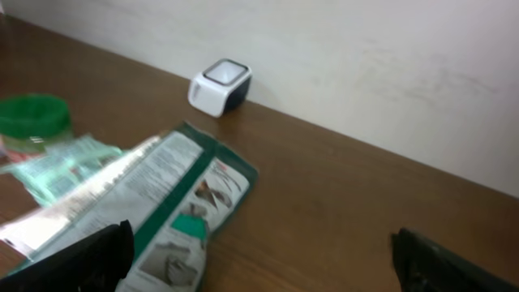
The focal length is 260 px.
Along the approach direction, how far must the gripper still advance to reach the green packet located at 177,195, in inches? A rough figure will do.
7 in.
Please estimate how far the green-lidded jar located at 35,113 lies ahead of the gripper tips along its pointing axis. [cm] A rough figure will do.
20 cm.
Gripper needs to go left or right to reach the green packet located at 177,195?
Left.
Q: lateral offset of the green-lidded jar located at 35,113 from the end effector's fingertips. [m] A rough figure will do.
Left by 0.25 m.
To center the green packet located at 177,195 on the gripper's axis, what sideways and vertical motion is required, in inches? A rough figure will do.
Left by 4 in; down by 4 in.
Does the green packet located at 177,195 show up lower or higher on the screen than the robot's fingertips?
Higher.
